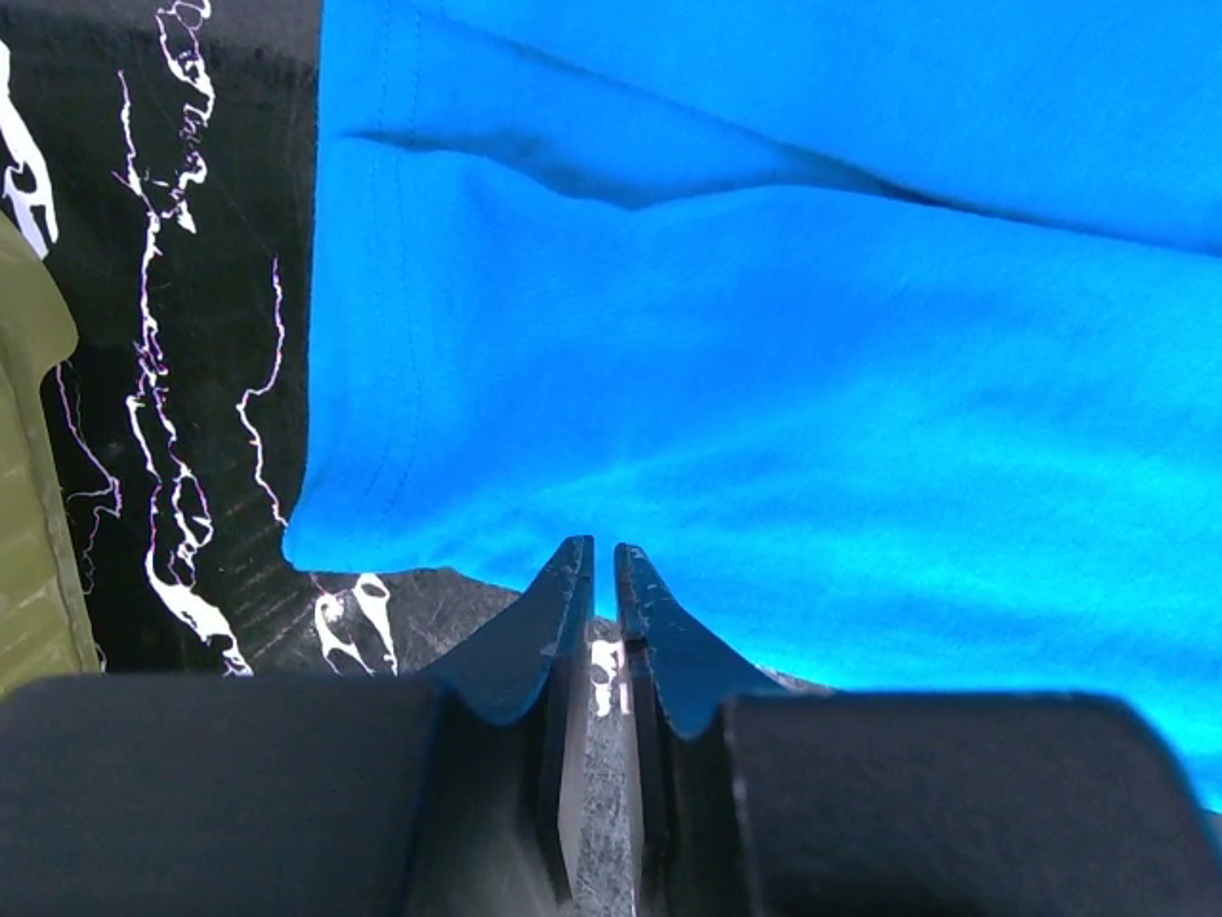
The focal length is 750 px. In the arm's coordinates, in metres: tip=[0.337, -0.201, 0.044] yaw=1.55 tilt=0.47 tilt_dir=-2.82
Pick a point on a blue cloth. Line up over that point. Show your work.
Blue cloth: at (816, 300)
Spot straight below the gripper: (607, 553)
Error right in the picture ~ 0.035 m
Error up in the picture ~ 0.054 m
Picture right, in the arm's axes = (cos(yaw), sin(yaw)) = (cos(1.55), sin(1.55)) = (0.021, 1.000)
Picture up, in the arm's axes = (-sin(yaw), cos(yaw)) = (-1.000, 0.021)
Move = error right * picture right + error up * picture up = 0.035 * (0.021, 1.000) + 0.054 * (-1.000, 0.021) = (-0.053, 0.036) m
Goal = tip + move = (0.337, -0.201) + (-0.053, 0.036) = (0.284, -0.165) m
Length of the move = sqrt((-0.053)**2 + 0.036**2) = 0.064 m
Lined up before the move (within 0.02 m)? 0.064 >= 0.02, so no
